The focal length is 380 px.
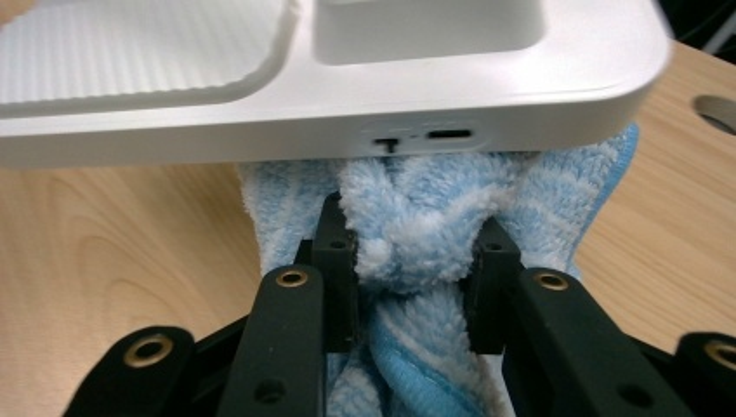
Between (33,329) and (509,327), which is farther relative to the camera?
(33,329)

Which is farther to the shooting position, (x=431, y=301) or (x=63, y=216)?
(x=63, y=216)

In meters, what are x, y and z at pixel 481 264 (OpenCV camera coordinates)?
(0.023, 0.012, 0.077)

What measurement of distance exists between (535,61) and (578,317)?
49mm

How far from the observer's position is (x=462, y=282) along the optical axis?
3.40 inches

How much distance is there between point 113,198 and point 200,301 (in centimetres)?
7.7

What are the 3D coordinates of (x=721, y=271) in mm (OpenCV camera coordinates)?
(179, 32, 190)

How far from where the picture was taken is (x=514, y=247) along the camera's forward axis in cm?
7.8

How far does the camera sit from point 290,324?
6.0 cm

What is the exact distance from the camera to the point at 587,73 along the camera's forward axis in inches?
2.86

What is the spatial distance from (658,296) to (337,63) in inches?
7.43

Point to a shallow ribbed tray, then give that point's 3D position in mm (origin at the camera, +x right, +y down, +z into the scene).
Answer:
(131, 52), at (-59, -39, 93)

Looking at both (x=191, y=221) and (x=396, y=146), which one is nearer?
(x=396, y=146)

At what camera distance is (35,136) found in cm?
8.8

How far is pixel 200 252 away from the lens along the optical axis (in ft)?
0.571

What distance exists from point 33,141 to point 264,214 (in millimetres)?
57

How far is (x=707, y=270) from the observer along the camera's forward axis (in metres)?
0.190

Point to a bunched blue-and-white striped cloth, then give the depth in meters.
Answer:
(417, 226), 0.080 meters

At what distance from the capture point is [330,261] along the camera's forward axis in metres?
0.078
